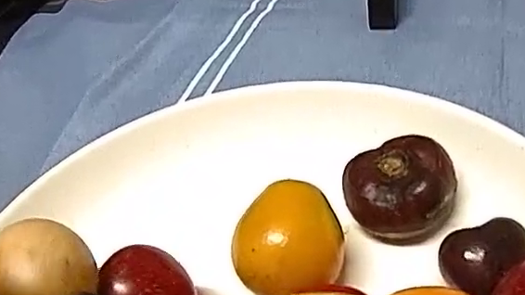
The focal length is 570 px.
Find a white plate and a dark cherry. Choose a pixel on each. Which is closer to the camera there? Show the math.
White plate: at (169, 179), depth: about 23.8 cm
Dark cherry: at (401, 184), depth: about 20.0 cm
Comparison: 20.0 < 23.8
Answer: dark cherry
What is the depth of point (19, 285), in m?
0.141
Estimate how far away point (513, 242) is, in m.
0.175
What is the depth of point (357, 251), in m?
0.210
